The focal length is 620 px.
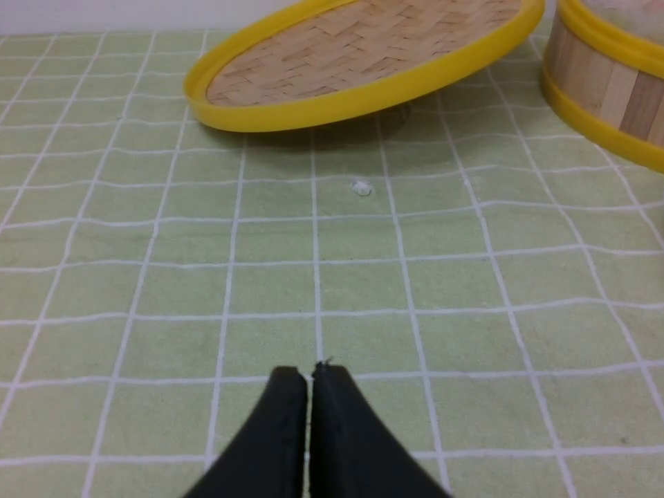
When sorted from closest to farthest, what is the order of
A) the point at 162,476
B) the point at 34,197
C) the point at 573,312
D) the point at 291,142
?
1. the point at 162,476
2. the point at 573,312
3. the point at 34,197
4. the point at 291,142

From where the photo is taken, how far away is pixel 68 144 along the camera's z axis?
0.435 m

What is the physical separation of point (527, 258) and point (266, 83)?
243 millimetres

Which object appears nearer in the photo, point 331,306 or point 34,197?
point 331,306

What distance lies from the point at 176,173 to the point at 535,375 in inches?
9.94

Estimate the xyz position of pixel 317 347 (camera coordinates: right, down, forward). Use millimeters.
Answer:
(-7, 47, 299)

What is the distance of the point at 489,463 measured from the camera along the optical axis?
256mm

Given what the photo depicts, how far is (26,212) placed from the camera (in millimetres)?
377

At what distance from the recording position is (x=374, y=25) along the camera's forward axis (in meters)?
0.521

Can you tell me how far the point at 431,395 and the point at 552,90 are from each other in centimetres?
28.1

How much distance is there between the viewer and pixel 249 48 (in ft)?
1.731

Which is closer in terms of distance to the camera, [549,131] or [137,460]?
[137,460]

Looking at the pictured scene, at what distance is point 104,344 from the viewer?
29.9 cm

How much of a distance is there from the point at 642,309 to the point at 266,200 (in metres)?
0.213

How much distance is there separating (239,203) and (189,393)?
142mm

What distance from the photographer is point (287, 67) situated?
0.497 metres

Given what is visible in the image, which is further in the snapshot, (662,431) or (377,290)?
(377,290)

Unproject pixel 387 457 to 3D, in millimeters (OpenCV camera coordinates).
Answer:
(7, 28, 83)

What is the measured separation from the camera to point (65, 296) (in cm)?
32.4

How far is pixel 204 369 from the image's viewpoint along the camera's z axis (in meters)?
0.289

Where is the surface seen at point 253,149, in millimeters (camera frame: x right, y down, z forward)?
(-54, -69, 429)

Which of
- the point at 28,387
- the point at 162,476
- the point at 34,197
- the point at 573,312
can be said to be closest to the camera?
the point at 162,476

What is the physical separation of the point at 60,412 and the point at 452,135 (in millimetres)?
305
